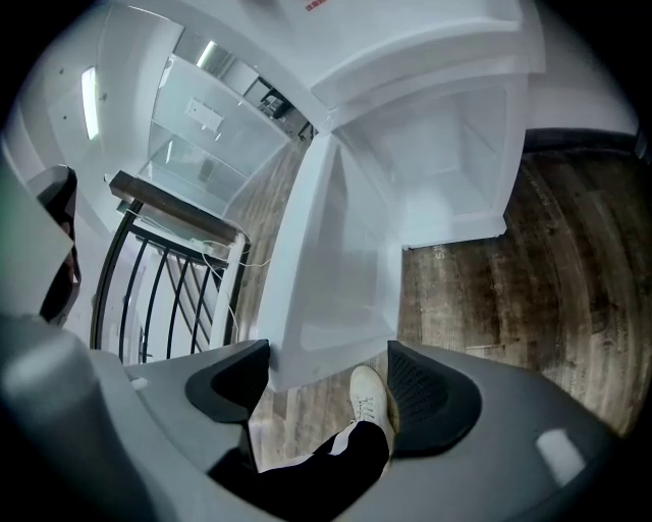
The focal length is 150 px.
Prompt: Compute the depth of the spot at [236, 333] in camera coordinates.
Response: 94.5 cm.

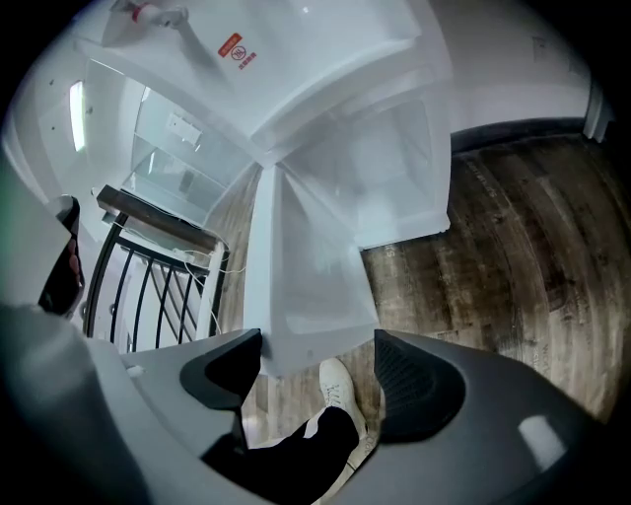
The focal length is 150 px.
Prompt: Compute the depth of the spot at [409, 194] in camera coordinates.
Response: 37.7 cm.

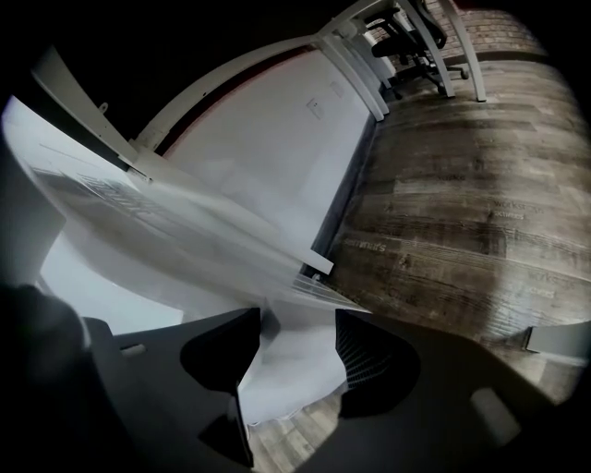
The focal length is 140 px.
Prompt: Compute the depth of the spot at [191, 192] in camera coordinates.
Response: 25.1 cm.

